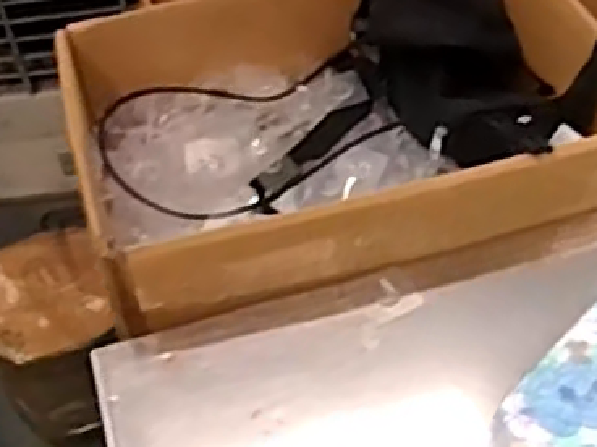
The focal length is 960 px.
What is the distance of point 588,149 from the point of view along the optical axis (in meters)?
0.896

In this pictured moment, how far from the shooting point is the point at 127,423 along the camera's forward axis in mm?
808

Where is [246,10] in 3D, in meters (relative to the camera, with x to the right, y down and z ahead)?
(-0.061, -0.255, 1.169)

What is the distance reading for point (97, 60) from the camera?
1.117m

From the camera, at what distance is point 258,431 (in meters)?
0.805

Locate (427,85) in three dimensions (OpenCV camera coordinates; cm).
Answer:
(14.5, -15.5, 106.8)

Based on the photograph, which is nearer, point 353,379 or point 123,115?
point 353,379

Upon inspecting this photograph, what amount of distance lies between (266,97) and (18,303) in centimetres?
72.9

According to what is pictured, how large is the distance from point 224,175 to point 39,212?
0.908 metres

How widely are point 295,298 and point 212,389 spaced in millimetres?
125

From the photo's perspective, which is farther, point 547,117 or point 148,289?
point 547,117

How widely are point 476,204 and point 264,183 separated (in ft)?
0.847

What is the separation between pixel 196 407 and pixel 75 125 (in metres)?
0.316

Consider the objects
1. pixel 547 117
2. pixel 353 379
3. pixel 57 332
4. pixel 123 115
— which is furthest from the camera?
pixel 57 332

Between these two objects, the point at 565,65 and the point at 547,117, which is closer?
the point at 547,117

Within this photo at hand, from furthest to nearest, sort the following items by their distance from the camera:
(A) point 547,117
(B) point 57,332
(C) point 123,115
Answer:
(B) point 57,332 > (C) point 123,115 > (A) point 547,117

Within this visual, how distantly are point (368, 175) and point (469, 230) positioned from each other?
0.157 meters

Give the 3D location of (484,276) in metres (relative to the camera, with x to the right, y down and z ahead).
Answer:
(0.176, 0.049, 0.891)

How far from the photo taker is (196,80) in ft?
3.853

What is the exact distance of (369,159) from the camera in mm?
1062

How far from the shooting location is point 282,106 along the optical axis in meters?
1.116

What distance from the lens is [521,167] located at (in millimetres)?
896

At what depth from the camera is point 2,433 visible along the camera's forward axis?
1.867 meters
